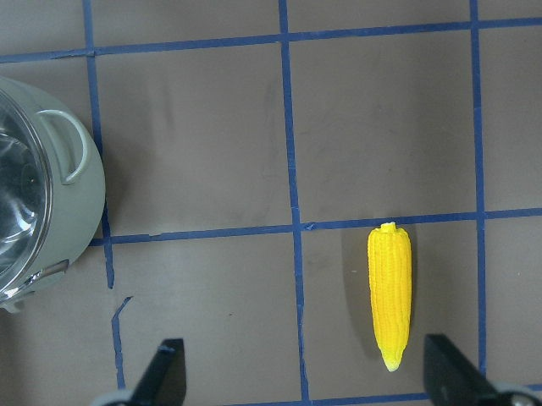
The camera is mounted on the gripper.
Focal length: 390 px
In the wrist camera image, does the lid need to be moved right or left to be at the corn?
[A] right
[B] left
A
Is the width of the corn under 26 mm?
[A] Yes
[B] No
B
